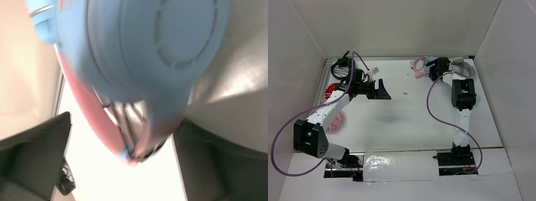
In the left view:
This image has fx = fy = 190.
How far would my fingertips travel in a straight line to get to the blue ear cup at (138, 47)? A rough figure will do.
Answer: Around 0.09 m to the blue ear cup at (138, 47).
